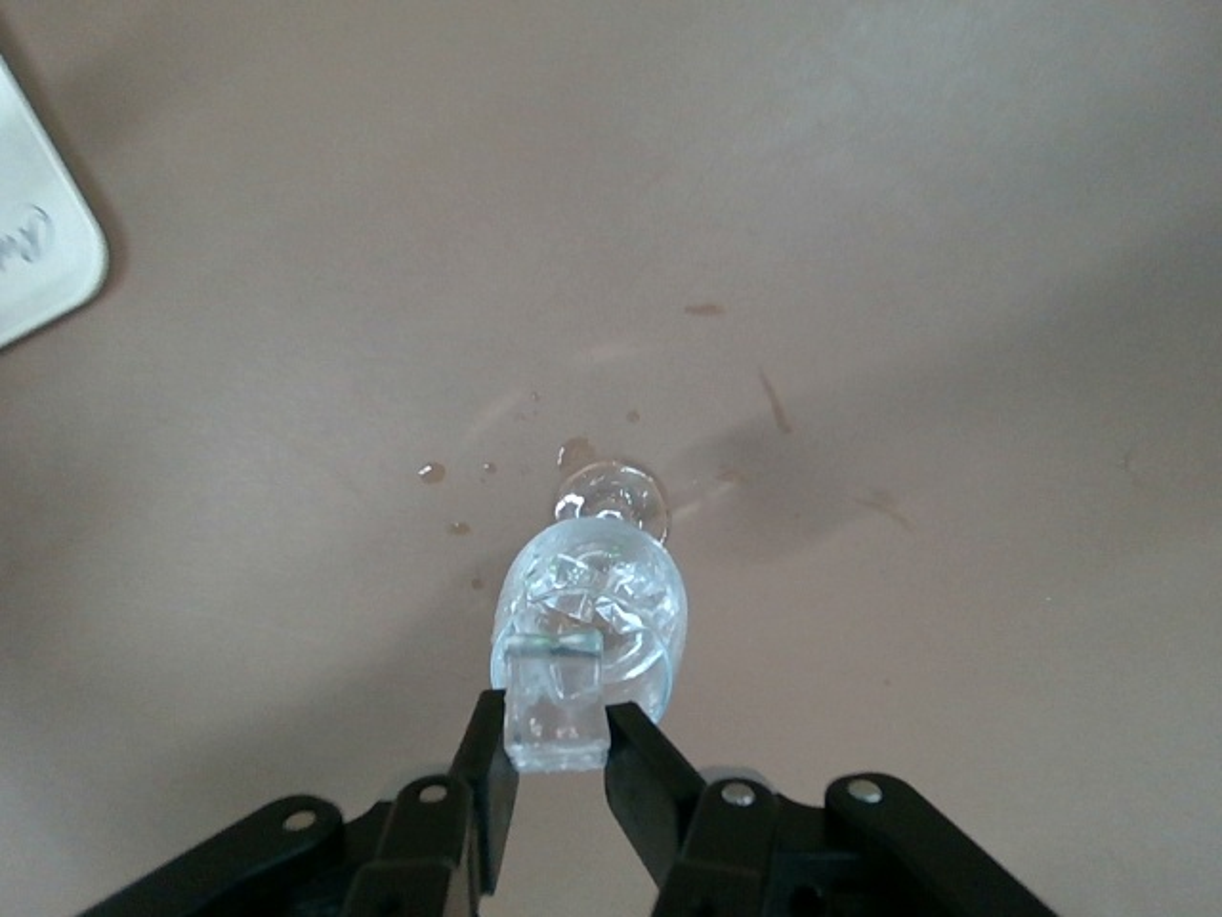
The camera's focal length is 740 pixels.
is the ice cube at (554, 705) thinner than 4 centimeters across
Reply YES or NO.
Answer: YES
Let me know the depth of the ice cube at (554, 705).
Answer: That's 14.4 centimeters.
